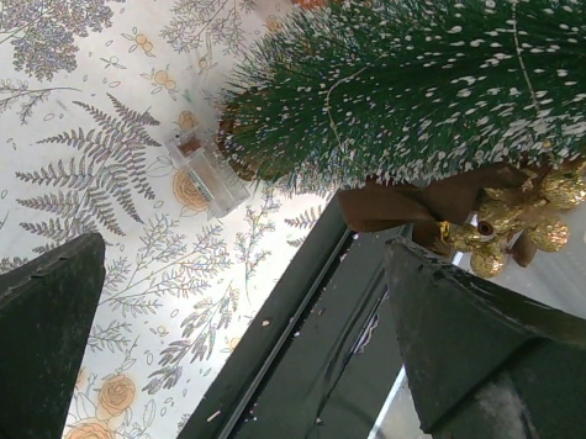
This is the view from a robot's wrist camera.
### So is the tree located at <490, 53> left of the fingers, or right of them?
right

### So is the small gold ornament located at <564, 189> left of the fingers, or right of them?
right

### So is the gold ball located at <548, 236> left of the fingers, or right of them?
right

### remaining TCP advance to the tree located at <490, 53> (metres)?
roughly 0.040 metres

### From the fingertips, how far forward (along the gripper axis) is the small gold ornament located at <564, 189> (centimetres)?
roughly 2.6 centimetres

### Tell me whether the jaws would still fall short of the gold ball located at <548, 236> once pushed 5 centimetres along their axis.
no

